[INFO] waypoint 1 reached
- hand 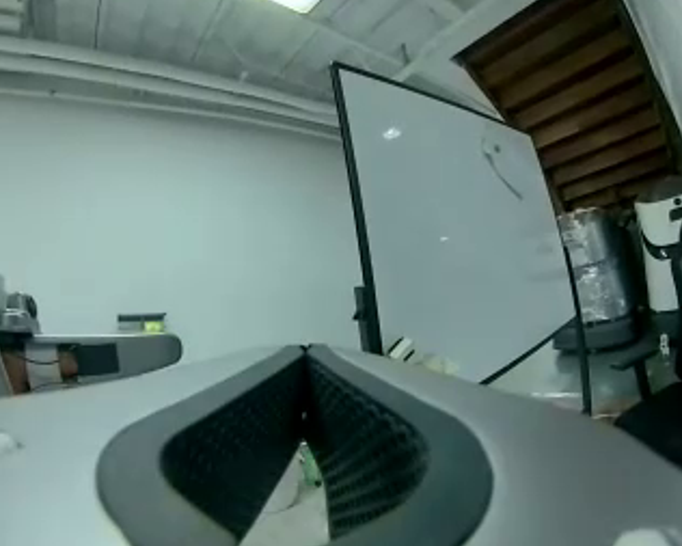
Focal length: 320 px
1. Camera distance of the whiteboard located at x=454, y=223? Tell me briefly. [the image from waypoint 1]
Approximately 2.9 feet.
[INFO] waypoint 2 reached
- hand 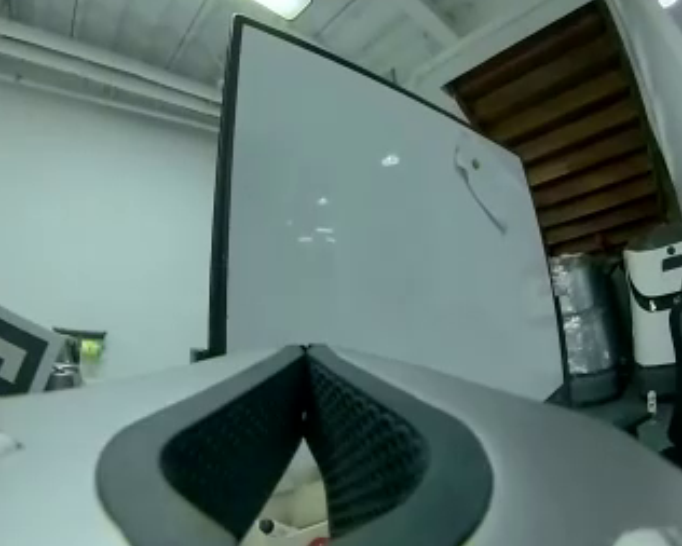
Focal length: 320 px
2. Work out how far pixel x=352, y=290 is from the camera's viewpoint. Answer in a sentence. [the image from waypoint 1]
Pixel x=352, y=290 sits about 9.5 feet away.
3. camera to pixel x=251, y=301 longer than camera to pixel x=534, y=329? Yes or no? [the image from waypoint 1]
Yes
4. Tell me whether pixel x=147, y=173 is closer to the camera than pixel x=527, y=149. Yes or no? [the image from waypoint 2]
Yes
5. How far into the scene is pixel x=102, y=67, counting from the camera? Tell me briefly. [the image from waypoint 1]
4.6 feet, roughly.
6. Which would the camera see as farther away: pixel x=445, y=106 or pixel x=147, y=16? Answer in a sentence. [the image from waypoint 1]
The farther one is pixel x=147, y=16.
